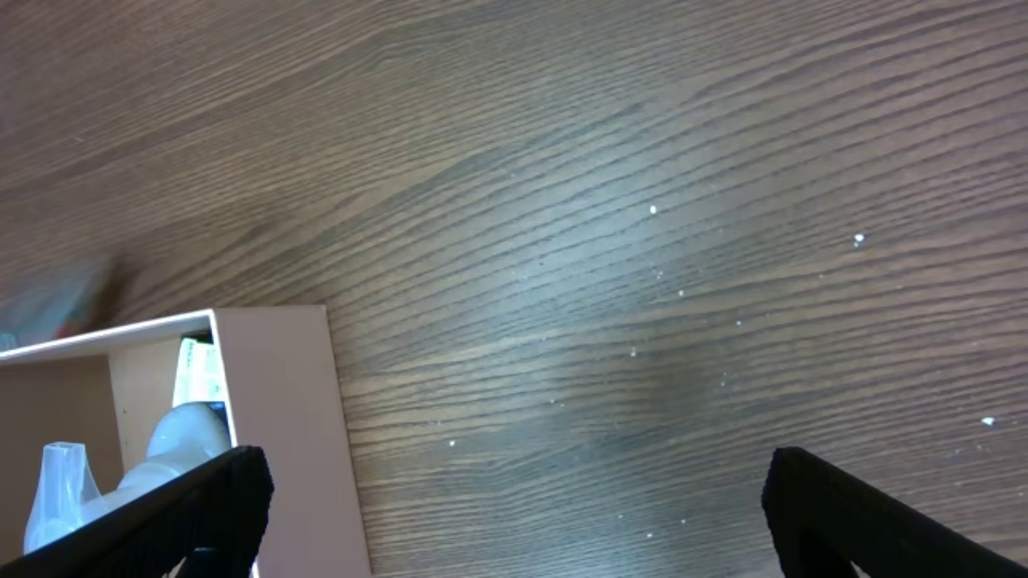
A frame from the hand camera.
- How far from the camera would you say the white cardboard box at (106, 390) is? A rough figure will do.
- Maybe 15 in.
